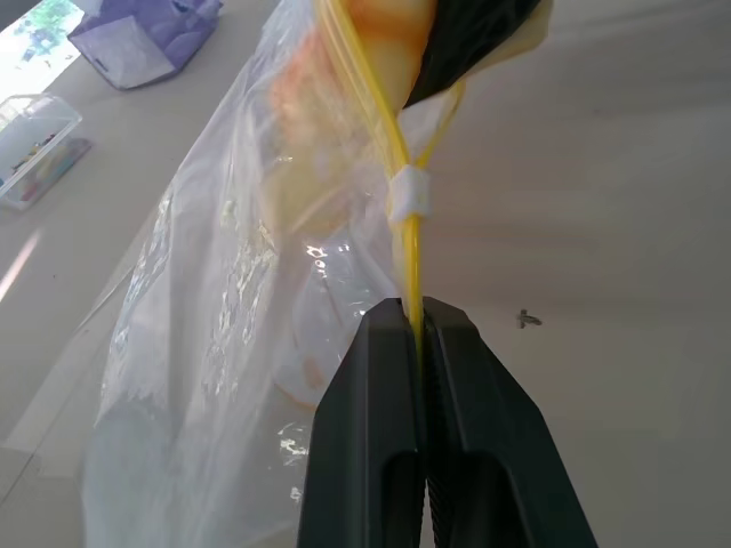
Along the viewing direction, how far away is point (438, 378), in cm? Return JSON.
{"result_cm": 6.9}

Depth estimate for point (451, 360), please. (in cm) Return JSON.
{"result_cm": 7.0}

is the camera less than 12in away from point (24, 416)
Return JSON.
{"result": true}

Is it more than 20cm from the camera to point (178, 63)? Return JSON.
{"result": true}

